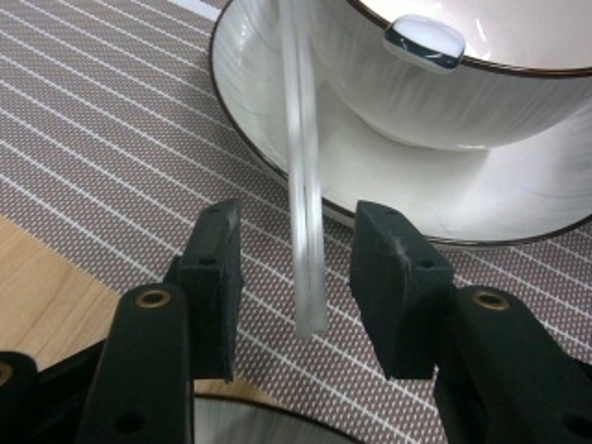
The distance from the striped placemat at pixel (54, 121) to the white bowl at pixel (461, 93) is 17 centimeters.
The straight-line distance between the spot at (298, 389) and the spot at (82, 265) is 9 centimeters.
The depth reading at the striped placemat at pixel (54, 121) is 17 centimeters.
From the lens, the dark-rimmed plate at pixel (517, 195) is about 17 centimeters away.
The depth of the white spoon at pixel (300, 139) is 13 centimeters.
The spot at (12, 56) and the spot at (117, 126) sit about 8 centimeters from each other.
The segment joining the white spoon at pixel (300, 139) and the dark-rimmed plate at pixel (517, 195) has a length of 10 centimeters.
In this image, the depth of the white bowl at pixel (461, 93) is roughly 12 centimeters.
